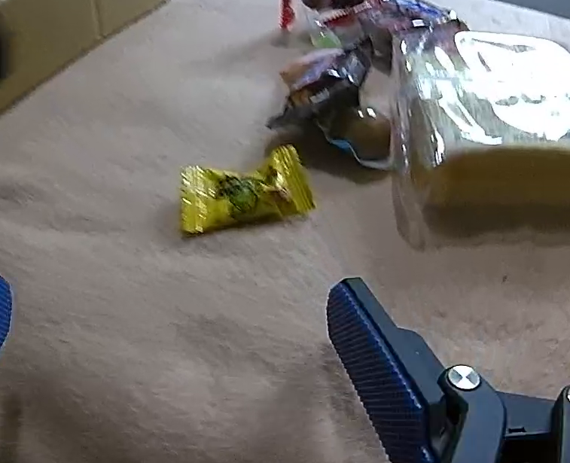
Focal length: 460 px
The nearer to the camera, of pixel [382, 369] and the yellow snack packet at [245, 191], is pixel [382, 369].
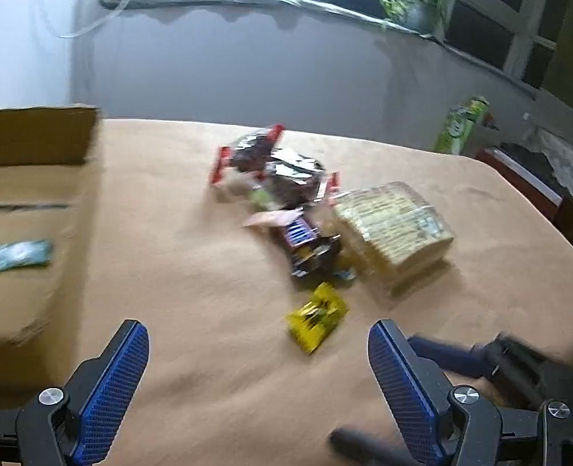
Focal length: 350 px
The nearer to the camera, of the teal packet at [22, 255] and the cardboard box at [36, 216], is the teal packet.
